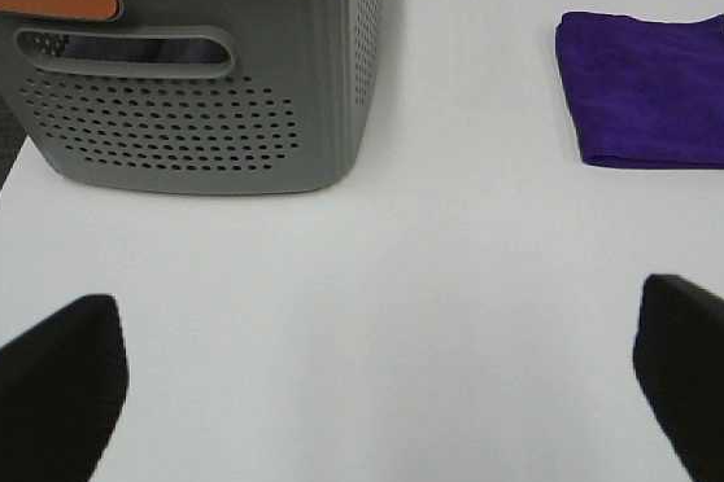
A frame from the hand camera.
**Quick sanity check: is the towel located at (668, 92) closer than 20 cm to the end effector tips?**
no

